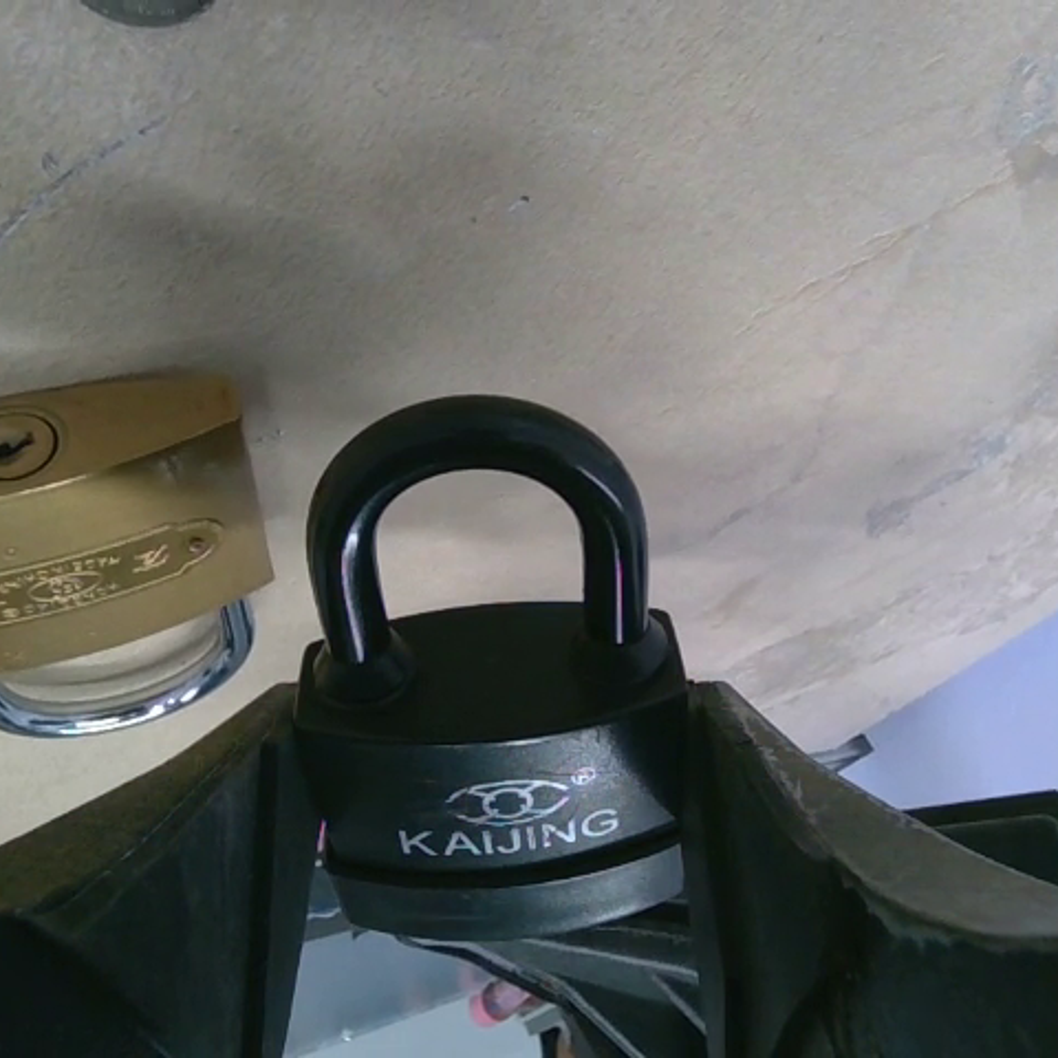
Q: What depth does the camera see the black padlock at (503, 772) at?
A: 11.9cm
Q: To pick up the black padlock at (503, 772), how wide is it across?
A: 5.1cm
